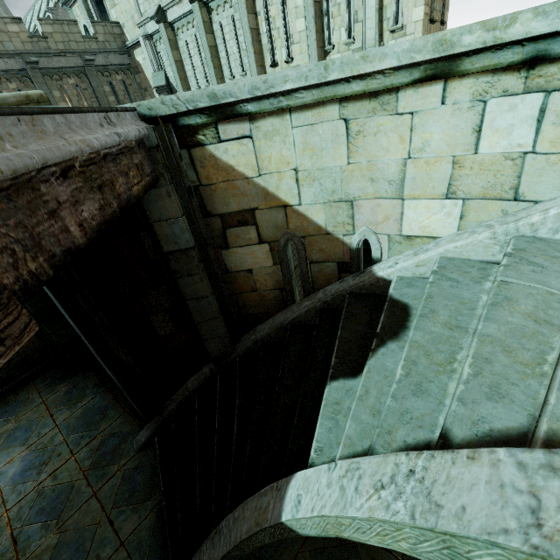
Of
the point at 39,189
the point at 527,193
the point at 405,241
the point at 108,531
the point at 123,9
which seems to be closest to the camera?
the point at 39,189

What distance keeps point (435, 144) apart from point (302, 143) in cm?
127

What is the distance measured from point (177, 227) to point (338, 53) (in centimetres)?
1360

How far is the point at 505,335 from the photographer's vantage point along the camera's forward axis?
4.72 feet

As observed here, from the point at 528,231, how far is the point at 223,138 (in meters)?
2.90

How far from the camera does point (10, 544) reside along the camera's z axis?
12.4 ft

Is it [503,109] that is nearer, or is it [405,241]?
[503,109]

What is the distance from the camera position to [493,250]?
2330mm

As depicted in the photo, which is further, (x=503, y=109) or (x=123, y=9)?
(x=123, y=9)

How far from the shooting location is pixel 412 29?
1041cm

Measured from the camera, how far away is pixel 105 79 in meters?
19.4

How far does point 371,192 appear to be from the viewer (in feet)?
9.93

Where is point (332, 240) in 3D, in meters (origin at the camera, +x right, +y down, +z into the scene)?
(0.65, -0.50, 3.50)

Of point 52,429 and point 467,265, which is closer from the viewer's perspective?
point 467,265

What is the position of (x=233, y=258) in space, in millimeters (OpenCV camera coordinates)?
(-641, -294, 3836)

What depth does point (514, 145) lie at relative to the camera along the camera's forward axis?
2260 mm

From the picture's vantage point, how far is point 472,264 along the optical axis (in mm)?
2426

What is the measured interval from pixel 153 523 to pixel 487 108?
5.86 m

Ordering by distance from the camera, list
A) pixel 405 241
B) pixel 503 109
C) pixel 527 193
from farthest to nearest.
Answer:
pixel 405 241 → pixel 527 193 → pixel 503 109

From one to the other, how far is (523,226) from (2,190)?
3094 millimetres

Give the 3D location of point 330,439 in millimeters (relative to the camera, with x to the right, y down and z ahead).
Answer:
(348, 1104, 1936)

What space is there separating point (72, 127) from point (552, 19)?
3.03m

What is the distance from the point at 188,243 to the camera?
3.26 metres
